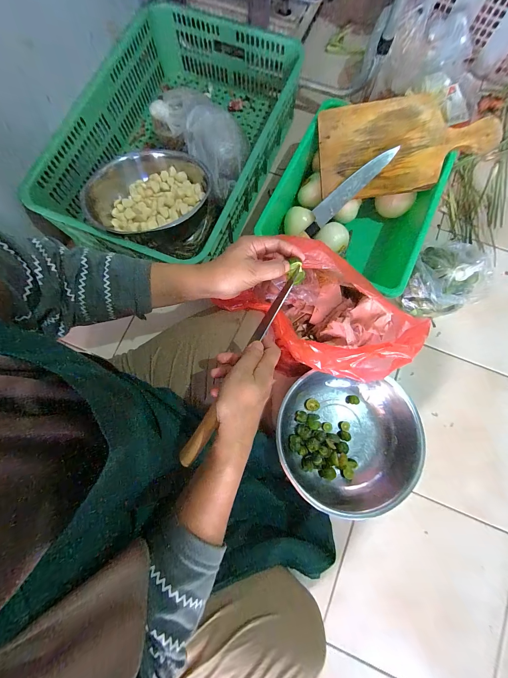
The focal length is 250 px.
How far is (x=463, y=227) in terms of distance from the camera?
0.603 meters

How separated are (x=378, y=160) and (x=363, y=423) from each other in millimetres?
528

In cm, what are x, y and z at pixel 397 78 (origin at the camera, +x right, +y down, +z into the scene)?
(34.0, -61.9, 59.7)

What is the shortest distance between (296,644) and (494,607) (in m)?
0.406

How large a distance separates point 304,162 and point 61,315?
56.1 cm

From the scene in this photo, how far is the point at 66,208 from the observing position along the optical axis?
0.578m

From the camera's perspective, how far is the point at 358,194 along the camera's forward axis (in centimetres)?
52.4

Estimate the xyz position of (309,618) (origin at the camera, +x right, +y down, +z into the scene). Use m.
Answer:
(0.078, 0.392, 0.353)

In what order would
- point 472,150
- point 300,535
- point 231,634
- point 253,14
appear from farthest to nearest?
point 253,14
point 472,150
point 300,535
point 231,634

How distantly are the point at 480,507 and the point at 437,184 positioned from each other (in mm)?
647

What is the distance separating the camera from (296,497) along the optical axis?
47.6cm

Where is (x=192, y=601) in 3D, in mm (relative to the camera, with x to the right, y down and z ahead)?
(-55, 235, 225)

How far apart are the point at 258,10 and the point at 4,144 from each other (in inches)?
26.06

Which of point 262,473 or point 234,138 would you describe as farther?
point 234,138

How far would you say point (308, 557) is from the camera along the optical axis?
0.426 metres

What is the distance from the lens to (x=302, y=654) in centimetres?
33.1

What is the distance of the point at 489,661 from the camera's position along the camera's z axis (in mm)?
430

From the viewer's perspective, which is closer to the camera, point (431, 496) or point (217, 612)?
point (217, 612)

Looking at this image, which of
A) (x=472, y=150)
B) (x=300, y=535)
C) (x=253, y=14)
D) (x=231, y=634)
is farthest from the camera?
(x=253, y=14)

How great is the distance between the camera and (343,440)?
51.4 cm

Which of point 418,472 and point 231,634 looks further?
point 418,472

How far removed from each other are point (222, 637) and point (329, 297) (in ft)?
1.629

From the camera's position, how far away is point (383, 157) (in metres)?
0.490
